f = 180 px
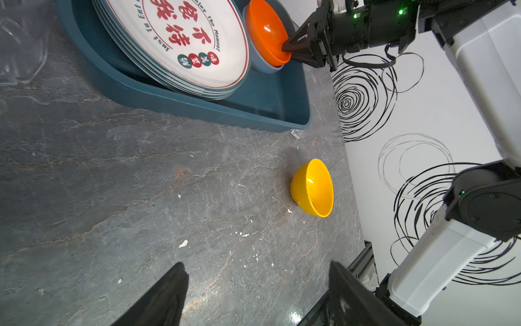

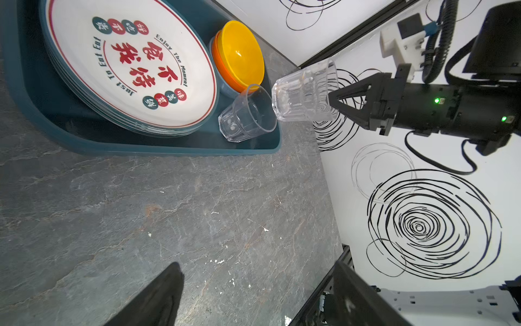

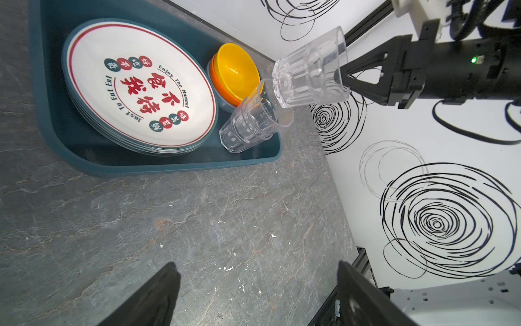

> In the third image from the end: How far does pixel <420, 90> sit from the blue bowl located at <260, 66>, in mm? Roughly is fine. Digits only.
579
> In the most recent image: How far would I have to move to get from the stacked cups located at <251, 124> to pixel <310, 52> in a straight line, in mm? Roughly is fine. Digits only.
134
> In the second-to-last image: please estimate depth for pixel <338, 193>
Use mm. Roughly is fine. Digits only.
739
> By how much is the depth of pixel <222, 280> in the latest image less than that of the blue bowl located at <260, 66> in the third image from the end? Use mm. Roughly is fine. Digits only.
46
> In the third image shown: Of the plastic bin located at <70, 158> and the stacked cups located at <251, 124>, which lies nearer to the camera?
plastic bin
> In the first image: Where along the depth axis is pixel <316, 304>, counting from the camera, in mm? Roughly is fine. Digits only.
384
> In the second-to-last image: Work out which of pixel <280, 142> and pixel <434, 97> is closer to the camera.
pixel <434, 97>
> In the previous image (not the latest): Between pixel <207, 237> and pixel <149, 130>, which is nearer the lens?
pixel <149, 130>
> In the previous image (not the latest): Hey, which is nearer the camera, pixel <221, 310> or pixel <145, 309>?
pixel <145, 309>
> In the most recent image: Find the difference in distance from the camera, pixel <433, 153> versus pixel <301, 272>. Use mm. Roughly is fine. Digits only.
134
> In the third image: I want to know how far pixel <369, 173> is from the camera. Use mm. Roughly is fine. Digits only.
682
